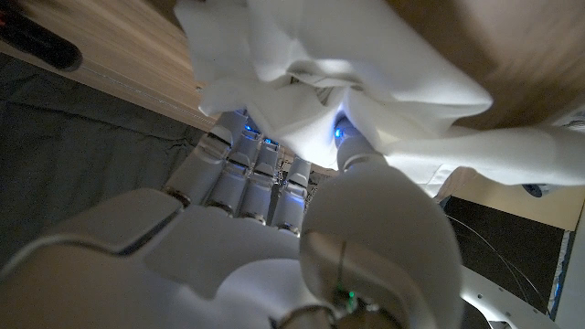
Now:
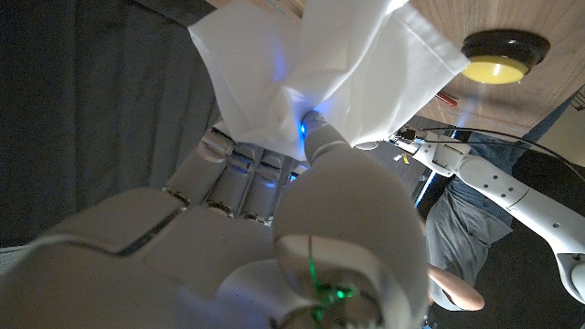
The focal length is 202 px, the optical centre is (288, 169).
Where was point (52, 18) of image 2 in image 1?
out of view
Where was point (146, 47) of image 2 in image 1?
[85, 154]
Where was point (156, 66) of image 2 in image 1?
[96, 169]
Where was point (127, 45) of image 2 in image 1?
[62, 154]
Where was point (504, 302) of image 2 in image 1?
out of view
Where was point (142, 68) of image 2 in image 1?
[77, 174]
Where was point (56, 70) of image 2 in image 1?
out of view
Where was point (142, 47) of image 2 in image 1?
[80, 153]
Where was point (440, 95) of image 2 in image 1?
hidden
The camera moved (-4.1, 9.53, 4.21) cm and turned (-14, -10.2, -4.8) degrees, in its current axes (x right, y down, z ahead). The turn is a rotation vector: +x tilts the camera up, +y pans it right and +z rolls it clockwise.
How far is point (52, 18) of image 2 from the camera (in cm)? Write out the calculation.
Match in image 1: out of view, so can't triangulate
Depth ≈ 47.1 cm
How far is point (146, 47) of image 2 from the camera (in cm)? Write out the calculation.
Match in image 1: (85, 154)
Lens distortion: small, but non-square pixels can throw off triangulation
Depth ≈ 59.4 cm
